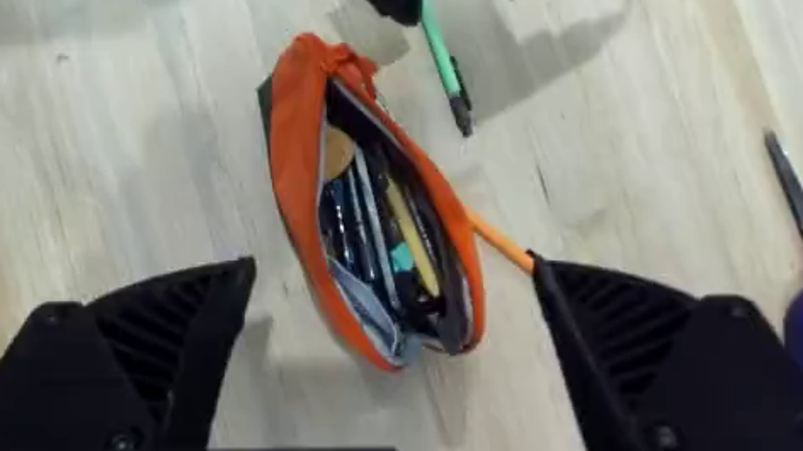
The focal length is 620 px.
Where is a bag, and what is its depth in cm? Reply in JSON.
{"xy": [383, 216], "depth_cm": 42.0}
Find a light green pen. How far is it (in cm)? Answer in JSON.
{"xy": [443, 62], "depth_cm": 47.1}
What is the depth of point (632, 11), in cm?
51.9
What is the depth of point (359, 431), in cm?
43.1
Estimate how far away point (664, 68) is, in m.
0.518
